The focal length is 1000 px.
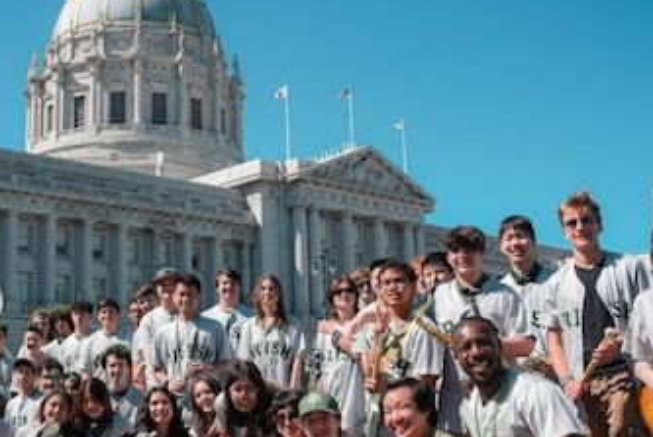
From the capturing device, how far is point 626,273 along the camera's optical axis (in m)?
7.26

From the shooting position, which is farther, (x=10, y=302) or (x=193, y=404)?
(x=10, y=302)

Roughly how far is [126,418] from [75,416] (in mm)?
477

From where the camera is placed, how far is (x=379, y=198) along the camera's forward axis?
77.2 metres

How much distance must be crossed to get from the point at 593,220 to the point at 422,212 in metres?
73.6

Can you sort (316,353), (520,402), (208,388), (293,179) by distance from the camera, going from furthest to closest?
1. (293,179)
2. (316,353)
3. (208,388)
4. (520,402)

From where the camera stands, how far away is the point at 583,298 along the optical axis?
7392 millimetres

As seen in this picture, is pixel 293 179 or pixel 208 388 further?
pixel 293 179

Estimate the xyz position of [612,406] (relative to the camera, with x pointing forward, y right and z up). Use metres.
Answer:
(7.29, 2.02, -1.33)

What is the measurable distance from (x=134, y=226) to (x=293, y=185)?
1248 cm

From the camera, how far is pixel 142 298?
13.0m

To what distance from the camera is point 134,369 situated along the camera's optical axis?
11149 millimetres

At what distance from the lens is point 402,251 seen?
7874 centimetres

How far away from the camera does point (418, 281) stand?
29.1 ft

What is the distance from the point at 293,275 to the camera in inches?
2802

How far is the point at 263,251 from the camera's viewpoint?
230 feet

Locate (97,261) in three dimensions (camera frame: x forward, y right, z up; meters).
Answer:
(64.49, -14.97, -2.82)

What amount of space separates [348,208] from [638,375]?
68272 mm

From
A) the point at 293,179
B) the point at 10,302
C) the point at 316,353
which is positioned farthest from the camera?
the point at 293,179

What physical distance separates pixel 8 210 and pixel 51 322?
156ft

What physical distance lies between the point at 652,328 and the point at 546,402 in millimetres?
1224

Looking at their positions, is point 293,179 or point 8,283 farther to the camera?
point 293,179

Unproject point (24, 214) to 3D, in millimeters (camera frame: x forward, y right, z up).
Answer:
(60732, -18667, 243)
